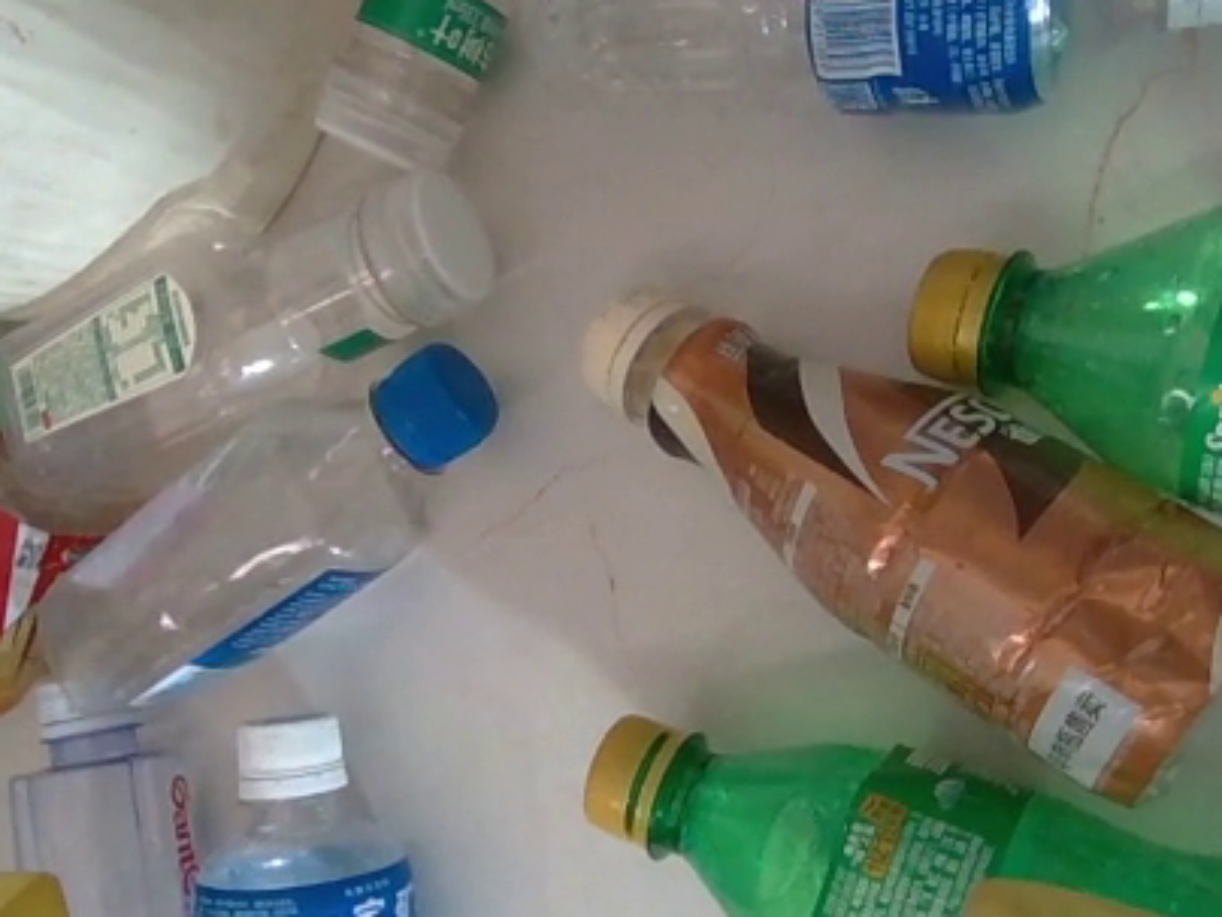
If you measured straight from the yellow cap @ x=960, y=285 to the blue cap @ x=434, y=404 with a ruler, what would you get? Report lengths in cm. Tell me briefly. Somewhere around 13.2 cm.
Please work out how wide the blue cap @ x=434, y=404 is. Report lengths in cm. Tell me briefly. Just about 3.1 cm.
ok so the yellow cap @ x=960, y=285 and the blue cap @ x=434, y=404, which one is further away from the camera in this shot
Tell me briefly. The blue cap, by depth.
